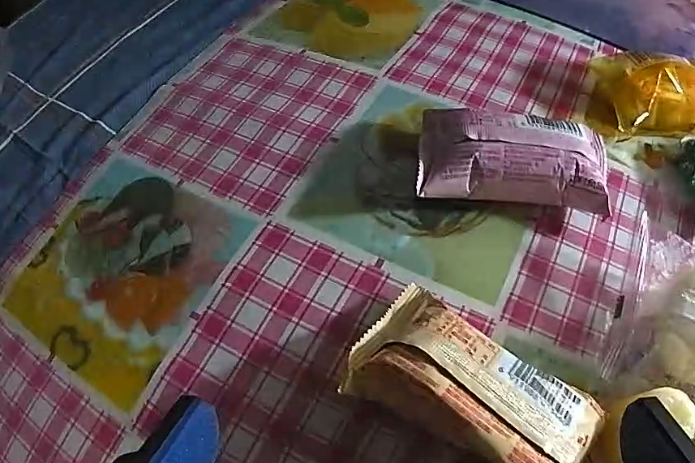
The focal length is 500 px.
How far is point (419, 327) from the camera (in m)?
0.18
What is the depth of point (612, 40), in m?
0.35
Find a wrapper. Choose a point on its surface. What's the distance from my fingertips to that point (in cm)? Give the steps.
Where the fingertips would meet: at (415, 390), depth ≈ 13.1 cm
Wrapper: at (487, 156), depth ≈ 23.3 cm
Ahead = object depth - fingertip depth = 23.3 - 13.1 = 10.2 cm
Right of the fingertips ≈ 3.5 cm
Down from the fingertips ≈ -8.5 cm
Total distance = √(ahead² + right² + down²) = √(10.2² + 3.5² + (-8.5)²) = 13.7 cm
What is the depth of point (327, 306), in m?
0.22
